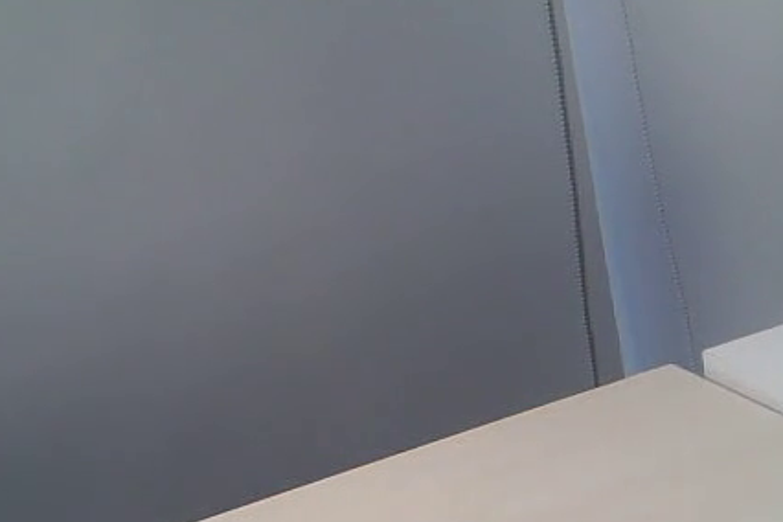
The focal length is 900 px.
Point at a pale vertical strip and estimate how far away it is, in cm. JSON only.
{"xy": [625, 160], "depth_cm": 93.9}
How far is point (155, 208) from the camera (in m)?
0.855
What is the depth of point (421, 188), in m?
0.916
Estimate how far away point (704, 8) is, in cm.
84.6
